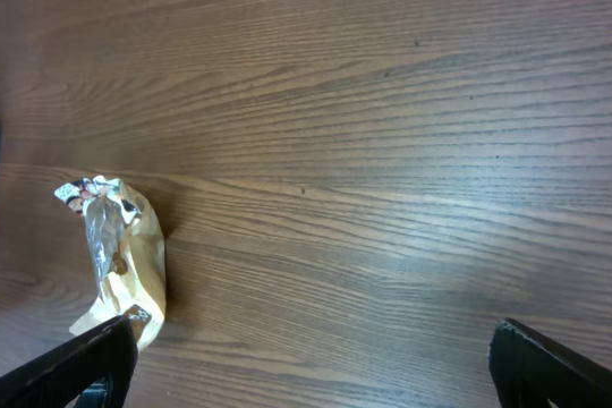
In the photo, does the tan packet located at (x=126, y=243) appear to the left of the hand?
yes
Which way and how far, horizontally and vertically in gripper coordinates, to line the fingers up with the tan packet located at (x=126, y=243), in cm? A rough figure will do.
19 cm left, then 12 cm down
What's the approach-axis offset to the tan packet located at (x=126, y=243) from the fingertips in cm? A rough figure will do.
approximately 25 cm
